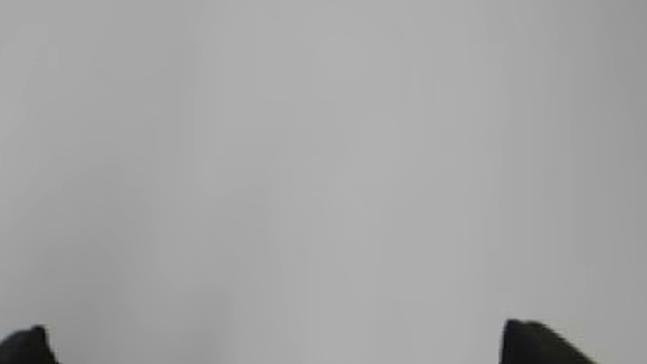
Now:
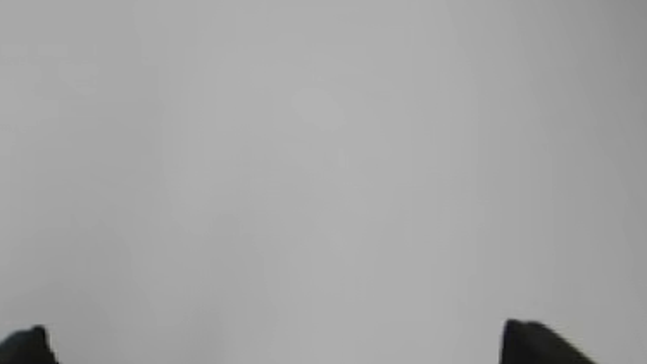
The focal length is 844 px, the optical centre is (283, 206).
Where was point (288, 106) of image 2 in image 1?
[323, 71]
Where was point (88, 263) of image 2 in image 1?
[112, 228]
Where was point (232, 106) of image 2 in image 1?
[264, 68]
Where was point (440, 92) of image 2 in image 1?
[481, 62]
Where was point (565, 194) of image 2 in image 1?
[605, 175]
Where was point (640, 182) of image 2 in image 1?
out of view
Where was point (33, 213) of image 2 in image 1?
[57, 173]
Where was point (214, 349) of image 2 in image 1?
[237, 323]
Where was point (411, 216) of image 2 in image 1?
[444, 193]
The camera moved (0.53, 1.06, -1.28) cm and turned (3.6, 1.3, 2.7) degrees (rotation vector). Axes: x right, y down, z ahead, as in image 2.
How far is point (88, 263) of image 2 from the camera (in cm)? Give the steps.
Same point in image 1: (112, 228)
Lens distortion: small
Without the rotation = (112, 228) rotated by (-3.6, -1.3, -2.7) degrees = (94, 290)
Disparity in y = 290 - 263 = 27 px
Pixels from centre = 290 - 206 = 84 px
Depth = (focal length · move down - pixels from centre · move ahead) / disparity = (844 · 1.06 - 84 · (-1.28)) / 27 = (894.64 - (-107.52)) / 27 = 1002.16 / 27 = 37.1 cm
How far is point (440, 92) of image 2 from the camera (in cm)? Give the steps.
Same point in image 1: (481, 62)
Lens distortion: small
Without the rotation = (481, 62) rotated by (-3.6, -1.3, -2.7) degrees = (454, 108)
Disparity in y = 108 - 92 = 16 px
Pixels from centre = 108 - 206 = -98 px
Depth = (focal length · move down - pixels from centre · move ahead) / disparity = (844 · 1.06 - (-98) · (-1.28)) / 16 = (894.64 - 125.44) / 16 = 769.2 / 16 = 48.1 cm
